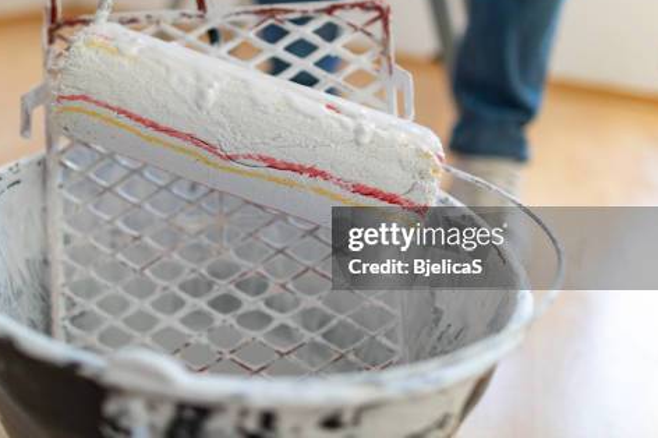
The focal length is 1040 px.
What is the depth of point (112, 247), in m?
0.931
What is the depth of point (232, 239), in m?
0.925
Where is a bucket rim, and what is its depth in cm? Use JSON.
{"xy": [216, 382], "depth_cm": 55.4}
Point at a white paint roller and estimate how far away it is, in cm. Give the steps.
Location: (239, 127)
Opposite edges: (57, 77), (437, 186)
Apparent size = sqrt((437 - 57)**2 + (186 - 77)**2) = 395 px
Physical size ~ 27.2 cm
Depth = focal length * physical size / apparent size = 1040 * 27.2 / 395 = 71.6 cm
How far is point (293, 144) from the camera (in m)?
0.715
